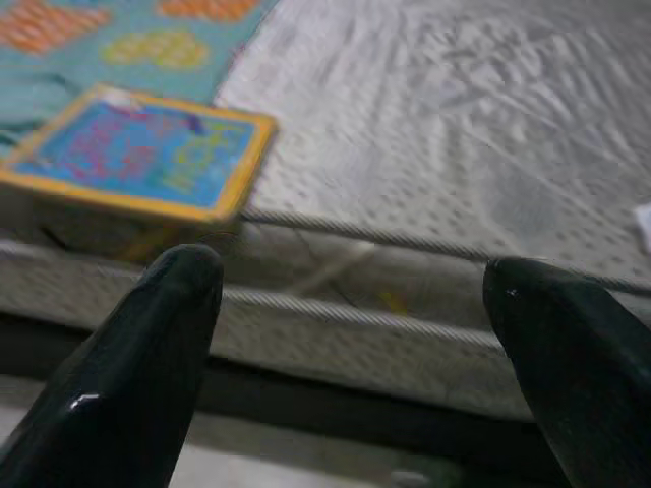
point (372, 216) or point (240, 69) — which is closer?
point (372, 216)

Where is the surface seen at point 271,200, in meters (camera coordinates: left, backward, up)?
(0.048, -0.345, 0.037)

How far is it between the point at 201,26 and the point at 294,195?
0.357 meters

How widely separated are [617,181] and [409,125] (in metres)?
0.209

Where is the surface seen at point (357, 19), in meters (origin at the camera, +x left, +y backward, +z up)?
(-0.044, -0.628, 0.343)

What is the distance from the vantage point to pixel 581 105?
0.500 meters

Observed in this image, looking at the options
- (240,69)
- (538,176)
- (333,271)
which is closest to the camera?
(333,271)

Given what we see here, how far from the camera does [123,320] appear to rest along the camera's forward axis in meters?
0.065

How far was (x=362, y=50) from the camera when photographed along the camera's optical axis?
55.4 cm

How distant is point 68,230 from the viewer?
33.1 centimetres

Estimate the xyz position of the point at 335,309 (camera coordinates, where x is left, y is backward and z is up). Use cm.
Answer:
(-0.5, -34.4, -5.3)

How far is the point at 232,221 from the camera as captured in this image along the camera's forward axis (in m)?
0.313

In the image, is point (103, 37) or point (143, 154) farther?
point (103, 37)

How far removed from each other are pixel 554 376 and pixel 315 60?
0.522 meters

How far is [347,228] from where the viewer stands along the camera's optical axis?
330 millimetres

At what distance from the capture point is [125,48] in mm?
498

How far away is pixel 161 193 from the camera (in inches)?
12.40

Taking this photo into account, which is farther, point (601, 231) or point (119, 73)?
point (119, 73)

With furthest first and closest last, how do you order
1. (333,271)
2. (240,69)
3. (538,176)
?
(240,69) > (538,176) > (333,271)

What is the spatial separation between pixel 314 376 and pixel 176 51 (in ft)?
1.376

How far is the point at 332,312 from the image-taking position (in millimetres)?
344

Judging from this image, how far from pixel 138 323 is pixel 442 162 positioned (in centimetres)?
37.4

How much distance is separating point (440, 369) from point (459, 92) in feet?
1.064
